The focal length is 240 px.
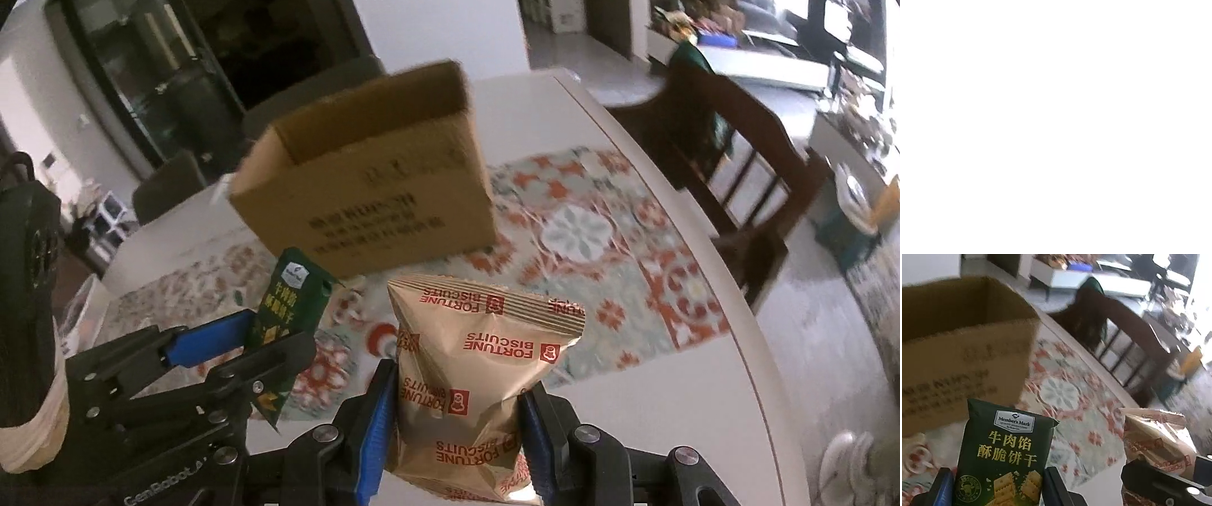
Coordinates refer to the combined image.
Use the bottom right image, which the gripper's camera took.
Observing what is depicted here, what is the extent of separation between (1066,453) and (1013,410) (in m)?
0.218

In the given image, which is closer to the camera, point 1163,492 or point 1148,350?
point 1163,492

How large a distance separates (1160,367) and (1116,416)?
244mm

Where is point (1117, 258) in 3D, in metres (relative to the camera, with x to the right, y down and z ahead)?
(0.979, -1.791, 3.104)

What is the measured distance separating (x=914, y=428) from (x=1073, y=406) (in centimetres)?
24.7

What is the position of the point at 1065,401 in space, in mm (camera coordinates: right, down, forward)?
(14, 35, 392)

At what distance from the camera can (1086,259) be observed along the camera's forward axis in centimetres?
241.1

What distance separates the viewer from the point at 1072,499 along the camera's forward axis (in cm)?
9.0

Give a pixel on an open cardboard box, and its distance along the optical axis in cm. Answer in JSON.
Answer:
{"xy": [931, 351], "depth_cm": 19.6}

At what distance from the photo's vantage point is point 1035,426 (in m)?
0.121

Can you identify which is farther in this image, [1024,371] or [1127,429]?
[1024,371]

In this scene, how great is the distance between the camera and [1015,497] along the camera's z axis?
103mm

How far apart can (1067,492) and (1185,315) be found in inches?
91.66

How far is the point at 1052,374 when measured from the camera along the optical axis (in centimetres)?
43.0

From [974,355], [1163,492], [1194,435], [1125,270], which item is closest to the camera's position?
[1163,492]

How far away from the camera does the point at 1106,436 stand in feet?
1.200

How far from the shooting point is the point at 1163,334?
6.056 feet

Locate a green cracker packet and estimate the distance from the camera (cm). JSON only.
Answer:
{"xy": [1001, 491], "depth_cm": 10.2}

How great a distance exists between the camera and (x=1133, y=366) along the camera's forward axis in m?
0.666
